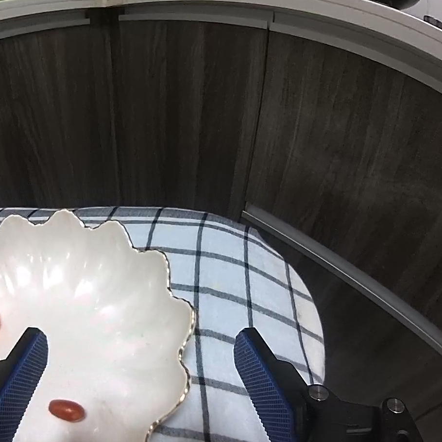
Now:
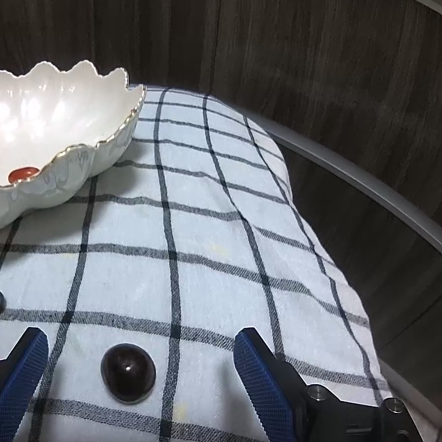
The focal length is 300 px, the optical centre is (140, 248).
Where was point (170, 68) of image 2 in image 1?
[201, 157]
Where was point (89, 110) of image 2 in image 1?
[124, 289]
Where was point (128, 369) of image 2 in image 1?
out of view
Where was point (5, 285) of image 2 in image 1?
out of view
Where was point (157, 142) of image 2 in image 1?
[199, 332]
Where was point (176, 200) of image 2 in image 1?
[218, 430]
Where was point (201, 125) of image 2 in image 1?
[245, 295]
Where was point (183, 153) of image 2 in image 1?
[226, 352]
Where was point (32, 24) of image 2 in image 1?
[44, 96]
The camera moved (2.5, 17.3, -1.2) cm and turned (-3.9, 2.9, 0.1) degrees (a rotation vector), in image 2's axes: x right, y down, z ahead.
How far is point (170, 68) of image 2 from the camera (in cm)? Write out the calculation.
Match in image 1: (201, 157)
Lens distortion: too large to triangulate
Depth by eye ≈ 55.9 cm
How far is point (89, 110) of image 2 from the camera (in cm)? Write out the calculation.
Match in image 1: (124, 289)
Lens distortion: too large to triangulate
Depth by eye ≈ 30.2 cm
